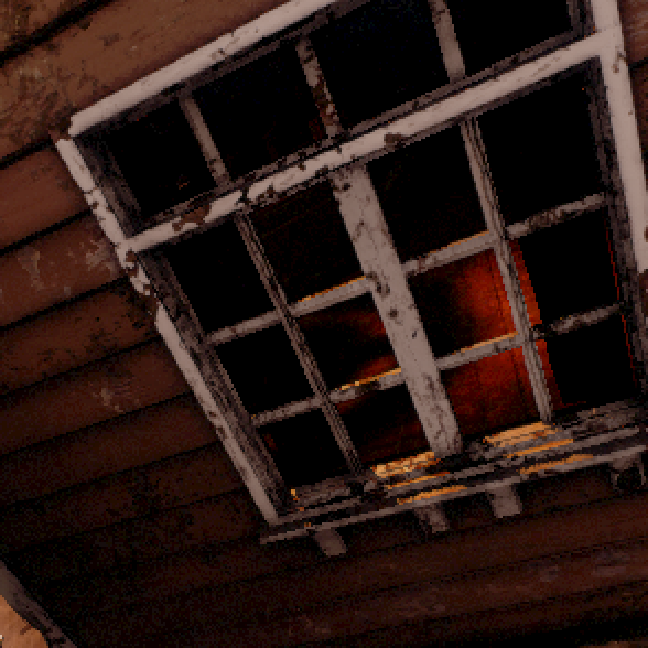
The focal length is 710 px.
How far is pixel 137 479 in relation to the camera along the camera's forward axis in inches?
101

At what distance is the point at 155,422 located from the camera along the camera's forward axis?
8.02ft

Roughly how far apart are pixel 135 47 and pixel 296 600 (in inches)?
78.8

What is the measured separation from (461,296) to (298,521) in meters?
3.91

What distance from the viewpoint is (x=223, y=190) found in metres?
2.13

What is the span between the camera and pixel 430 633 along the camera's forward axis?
274 cm

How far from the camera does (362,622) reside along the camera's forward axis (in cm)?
274

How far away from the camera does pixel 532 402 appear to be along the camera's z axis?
4261mm

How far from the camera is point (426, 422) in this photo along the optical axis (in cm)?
237

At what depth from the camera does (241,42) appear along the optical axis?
1.91m

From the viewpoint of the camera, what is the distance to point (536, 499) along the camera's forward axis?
7.90ft

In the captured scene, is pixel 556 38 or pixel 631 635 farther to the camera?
pixel 631 635

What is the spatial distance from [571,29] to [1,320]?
6.02 ft

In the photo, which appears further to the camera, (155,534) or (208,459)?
(155,534)

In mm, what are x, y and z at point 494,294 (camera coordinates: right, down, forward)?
(1351, -173, 5872)

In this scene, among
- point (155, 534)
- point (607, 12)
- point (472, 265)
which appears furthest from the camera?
point (472, 265)

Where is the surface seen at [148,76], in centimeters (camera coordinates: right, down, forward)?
(-46, -61, 196)

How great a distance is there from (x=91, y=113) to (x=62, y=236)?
390 mm

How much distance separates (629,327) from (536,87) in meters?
0.74

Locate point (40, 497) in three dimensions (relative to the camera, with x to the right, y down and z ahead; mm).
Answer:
(-1113, 684, 2635)

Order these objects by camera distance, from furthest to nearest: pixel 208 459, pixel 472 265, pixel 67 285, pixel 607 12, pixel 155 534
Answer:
pixel 472 265 → pixel 155 534 → pixel 208 459 → pixel 67 285 → pixel 607 12

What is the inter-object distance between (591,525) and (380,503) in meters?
0.75

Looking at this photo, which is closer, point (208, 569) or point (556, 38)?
point (556, 38)
